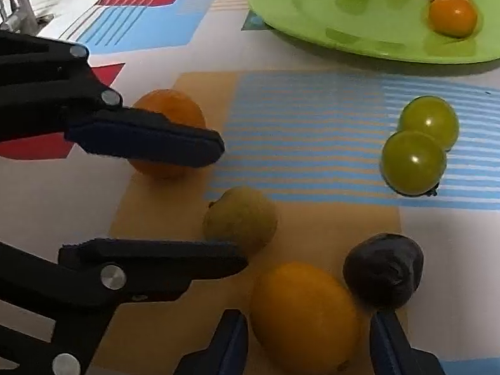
Compared with the big orange fruit seen at (306, 317), which side is the dark plum on in the image, left or right? right
To bring the big orange fruit seen at (306, 317) to the round orange seen at (172, 103), should the robot move it toward the left or the right side of the image? left
Keeping the round orange seen at (172, 103) where it is, which way must the green plate seen at (366, 32) be moved to reach it, right or left? left
To be placed on the round orange seen at (172, 103), does the green plate seen at (366, 32) have to go down or up in the frame? down
Which direction in the image, down or up, should the big orange fruit seen at (306, 317) be moved toward the green plate seen at (366, 32)? up
Which direction on screen, down or up, brings the dark plum to the round orange seen at (172, 103)? up
Which is true of the round orange seen at (172, 103) compared with the big orange fruit seen at (306, 317): it is farther from the camera, or it is closer to the camera? farther
